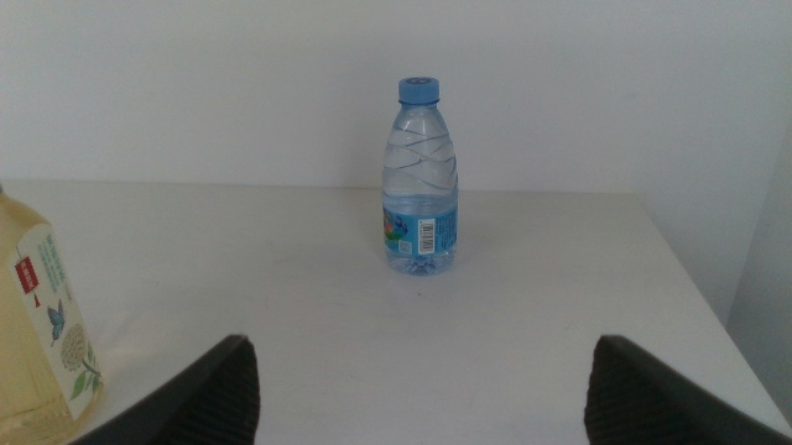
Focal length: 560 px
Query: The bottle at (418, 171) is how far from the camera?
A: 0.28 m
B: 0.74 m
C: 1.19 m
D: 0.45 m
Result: D
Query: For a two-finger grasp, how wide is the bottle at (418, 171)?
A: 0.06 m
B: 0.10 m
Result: A
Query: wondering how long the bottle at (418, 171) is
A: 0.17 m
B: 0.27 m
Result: A
